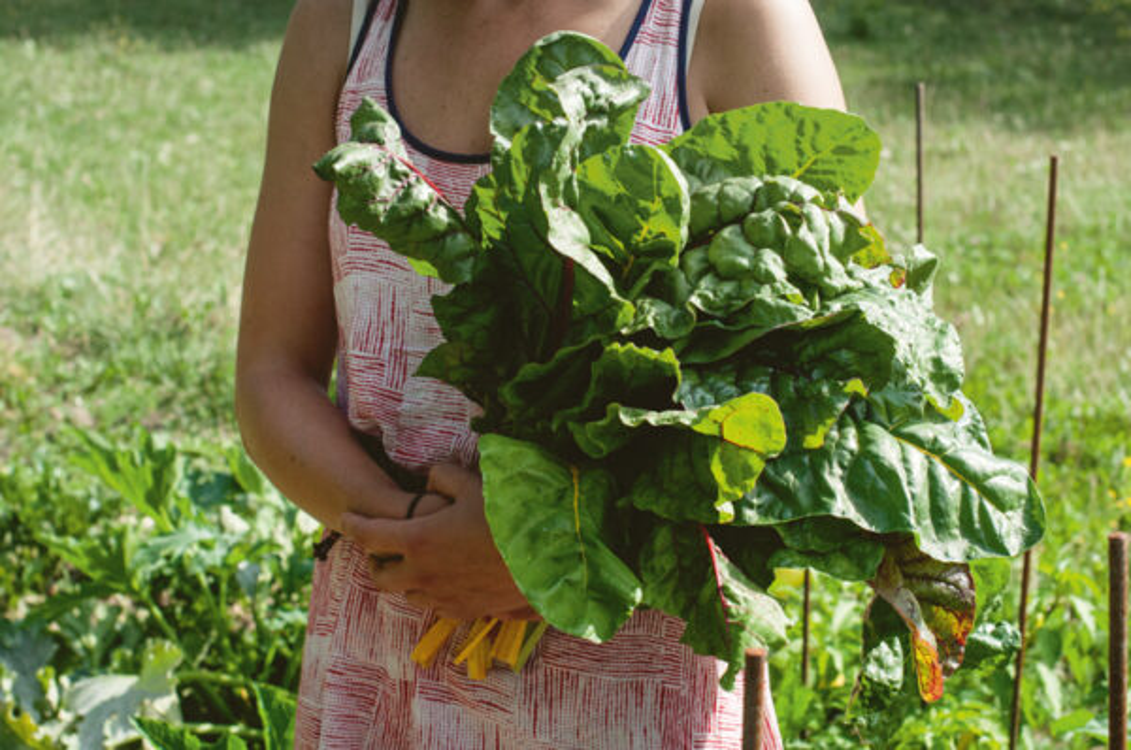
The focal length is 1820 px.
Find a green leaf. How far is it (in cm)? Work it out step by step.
Pixel: (907, 487)
Edge pixels: (764, 472), (1043, 509)
Size in the image = sqrt((1043 - 764)**2 + (509 - 472)**2) = 281 px
True size ~ 17.8 cm
Distance from the camera = focal length * true size / size in the image = 1820 * 17.8 / 281 = 115.3 cm
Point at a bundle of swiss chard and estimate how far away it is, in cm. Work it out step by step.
Pixel: (696, 362)
Edge pixels: (368, 102), (973, 617)
Size in the image = sqrt((973 - 368)**2 + (617 - 102)**2) = 795 px
True size ~ 50.6 cm
Distance from the camera = focal length * true size / size in the image = 1820 * 50.6 / 795 = 115.8 cm
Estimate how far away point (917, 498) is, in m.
1.141
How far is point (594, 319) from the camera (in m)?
1.161
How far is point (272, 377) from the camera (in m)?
1.501
